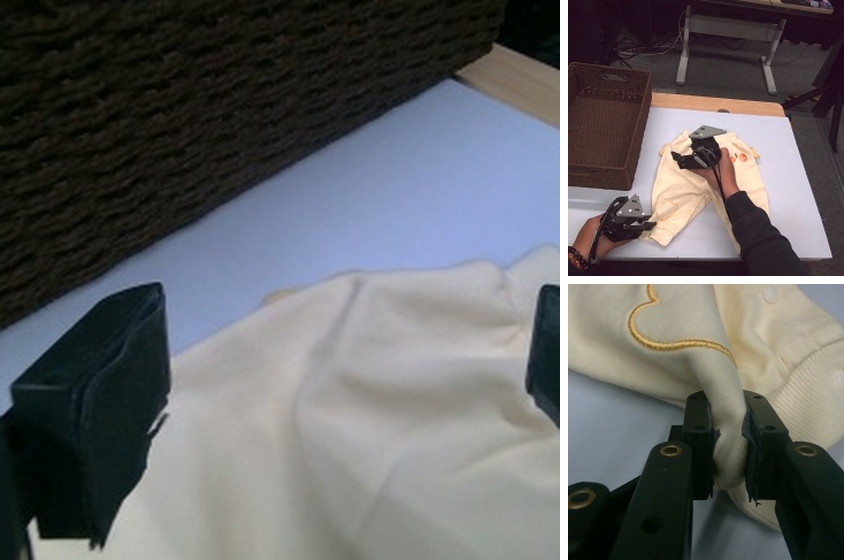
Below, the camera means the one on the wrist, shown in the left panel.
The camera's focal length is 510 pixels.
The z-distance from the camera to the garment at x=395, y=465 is 5.9 in.
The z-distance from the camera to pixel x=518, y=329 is 6.4 in.
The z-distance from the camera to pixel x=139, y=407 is 3.2 in.
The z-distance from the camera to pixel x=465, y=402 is 6.1 in.
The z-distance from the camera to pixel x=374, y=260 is 8.9 in.
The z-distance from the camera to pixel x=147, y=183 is 8.3 in.
